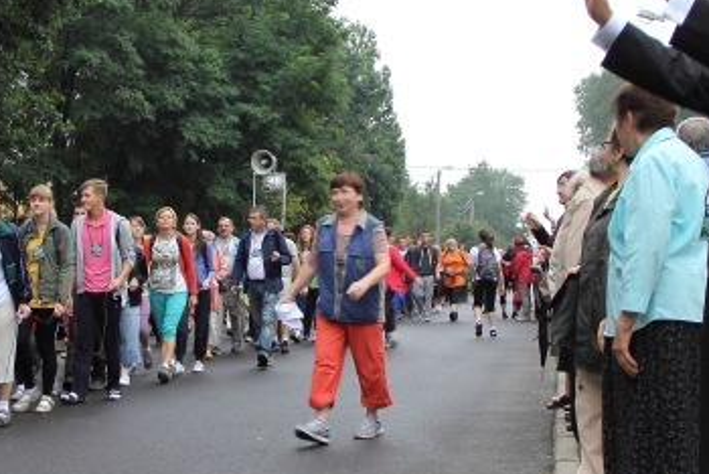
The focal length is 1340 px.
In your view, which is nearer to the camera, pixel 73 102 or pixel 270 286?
pixel 270 286

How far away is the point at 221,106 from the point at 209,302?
23.2m

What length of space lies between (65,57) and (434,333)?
13895mm

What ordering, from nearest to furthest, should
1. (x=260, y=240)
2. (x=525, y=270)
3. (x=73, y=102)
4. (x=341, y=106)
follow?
(x=260, y=240), (x=525, y=270), (x=73, y=102), (x=341, y=106)

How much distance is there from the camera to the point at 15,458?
8922 millimetres

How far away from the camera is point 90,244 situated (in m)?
12.2

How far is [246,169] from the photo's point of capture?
4099cm

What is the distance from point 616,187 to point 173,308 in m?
9.02

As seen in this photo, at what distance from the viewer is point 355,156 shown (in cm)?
7254

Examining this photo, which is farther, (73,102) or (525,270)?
(73,102)

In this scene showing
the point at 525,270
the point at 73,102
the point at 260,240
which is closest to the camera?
the point at 260,240

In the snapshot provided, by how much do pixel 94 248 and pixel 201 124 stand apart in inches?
1043

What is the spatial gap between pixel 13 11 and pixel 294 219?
2932 centimetres

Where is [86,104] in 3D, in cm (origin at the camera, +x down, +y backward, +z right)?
(-354, -3547, -716)

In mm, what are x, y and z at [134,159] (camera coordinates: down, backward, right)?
(-2251, -38403, -6339)

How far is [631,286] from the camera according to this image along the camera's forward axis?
5.53 m

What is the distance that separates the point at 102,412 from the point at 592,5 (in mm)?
8540

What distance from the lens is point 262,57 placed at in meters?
42.5

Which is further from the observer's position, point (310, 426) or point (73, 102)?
point (73, 102)

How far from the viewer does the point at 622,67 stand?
3897mm

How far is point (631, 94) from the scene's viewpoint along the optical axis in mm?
5677

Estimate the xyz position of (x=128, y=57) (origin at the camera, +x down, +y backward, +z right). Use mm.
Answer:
(-4762, -35406, -6000)

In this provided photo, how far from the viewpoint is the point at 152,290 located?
1489 cm
